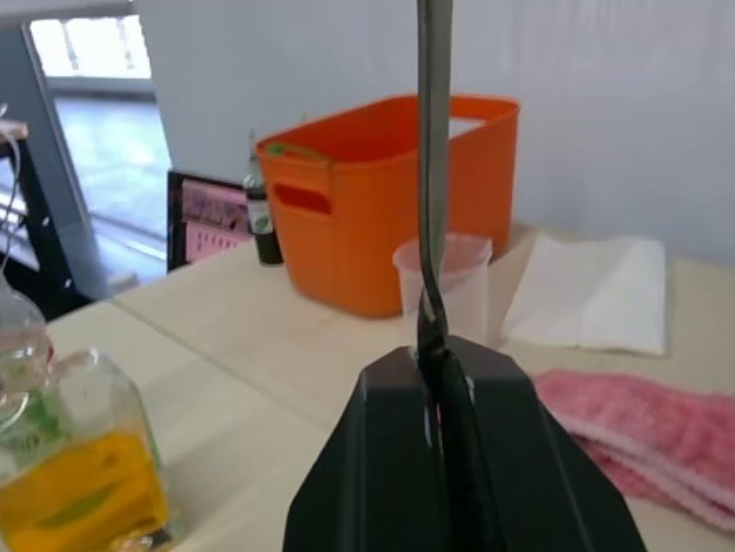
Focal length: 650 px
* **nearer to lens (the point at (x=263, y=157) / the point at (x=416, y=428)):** the point at (x=416, y=428)
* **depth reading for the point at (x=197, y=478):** 422 mm
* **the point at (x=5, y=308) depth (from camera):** 364 mm
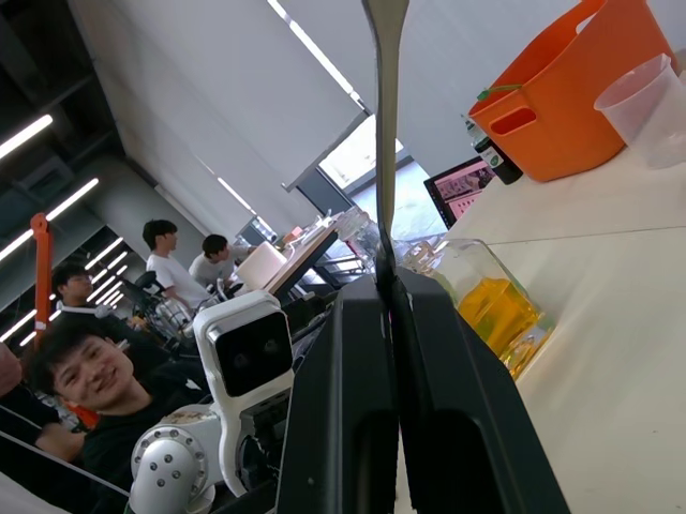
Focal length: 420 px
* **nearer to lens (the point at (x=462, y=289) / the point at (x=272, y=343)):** the point at (x=272, y=343)
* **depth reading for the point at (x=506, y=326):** 361 mm
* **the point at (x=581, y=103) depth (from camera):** 502 mm
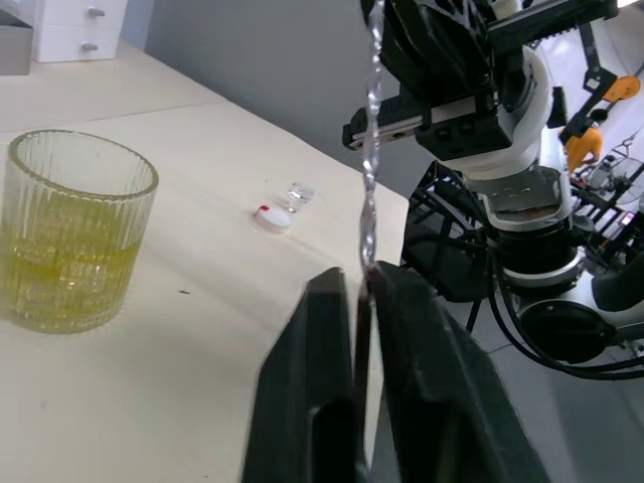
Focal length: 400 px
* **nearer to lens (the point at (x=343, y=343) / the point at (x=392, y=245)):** the point at (x=343, y=343)
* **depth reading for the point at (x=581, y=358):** 308 mm
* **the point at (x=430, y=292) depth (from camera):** 78 mm
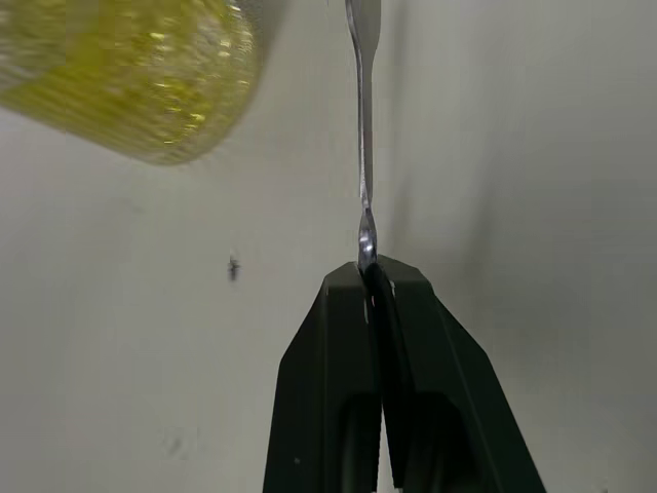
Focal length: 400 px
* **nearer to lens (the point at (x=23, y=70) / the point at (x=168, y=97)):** the point at (x=23, y=70)
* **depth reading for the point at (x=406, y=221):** 117 mm
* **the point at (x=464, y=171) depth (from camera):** 114 mm
